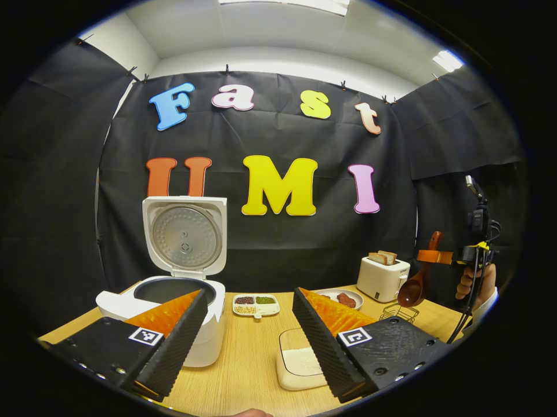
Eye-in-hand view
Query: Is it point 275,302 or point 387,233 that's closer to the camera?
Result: point 275,302
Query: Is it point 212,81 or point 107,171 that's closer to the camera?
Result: point 107,171
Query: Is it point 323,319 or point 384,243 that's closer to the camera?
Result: point 323,319
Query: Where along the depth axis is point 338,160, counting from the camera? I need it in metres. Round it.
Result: 0.88 meters
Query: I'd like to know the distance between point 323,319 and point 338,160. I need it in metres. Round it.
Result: 0.91 meters
